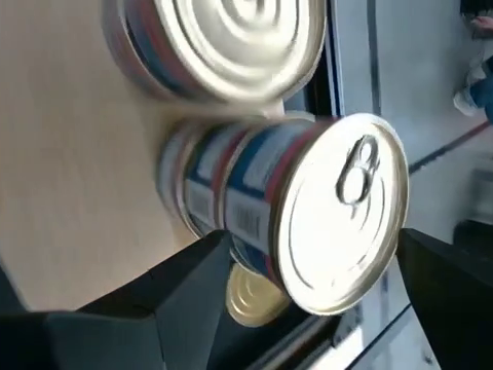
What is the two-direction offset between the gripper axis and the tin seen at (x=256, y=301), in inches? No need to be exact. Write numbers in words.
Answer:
two inches left; six inches down
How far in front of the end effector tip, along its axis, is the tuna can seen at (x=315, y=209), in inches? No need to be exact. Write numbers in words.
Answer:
one inch
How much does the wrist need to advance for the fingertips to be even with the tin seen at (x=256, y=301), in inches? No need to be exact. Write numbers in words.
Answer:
six inches
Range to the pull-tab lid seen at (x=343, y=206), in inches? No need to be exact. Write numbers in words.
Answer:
six inches
